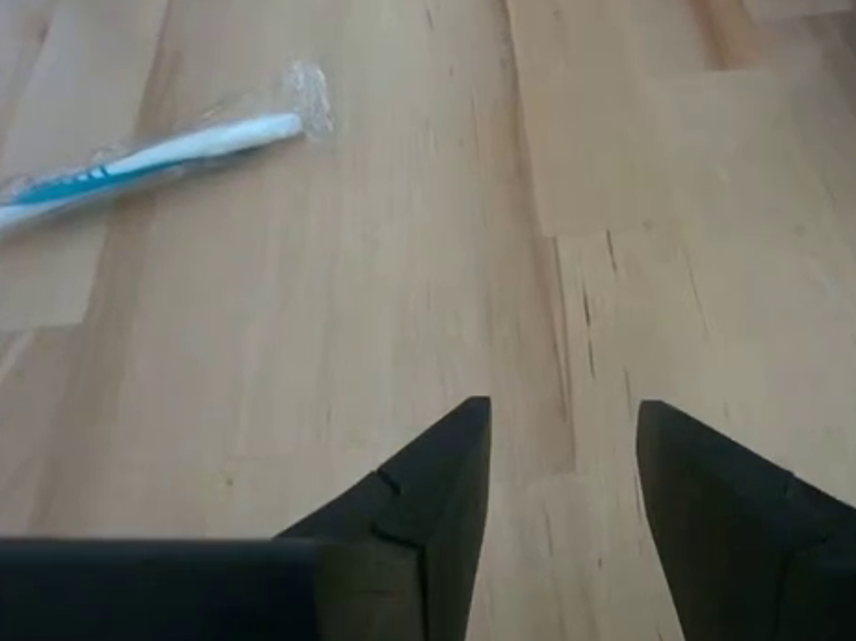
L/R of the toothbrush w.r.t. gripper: left
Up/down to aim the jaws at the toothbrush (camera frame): up
